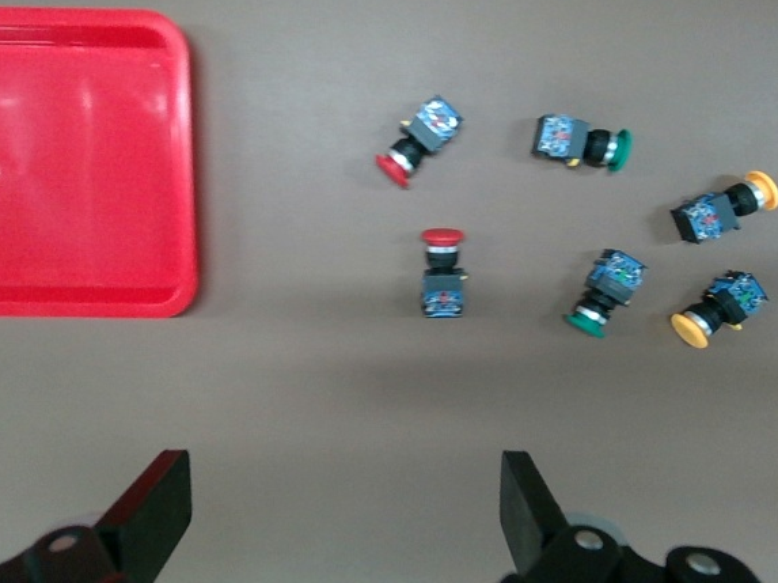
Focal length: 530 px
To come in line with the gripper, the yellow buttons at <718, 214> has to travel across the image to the left.
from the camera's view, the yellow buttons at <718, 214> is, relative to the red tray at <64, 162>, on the right.
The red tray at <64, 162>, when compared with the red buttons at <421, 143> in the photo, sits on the left.
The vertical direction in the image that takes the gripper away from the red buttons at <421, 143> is down.
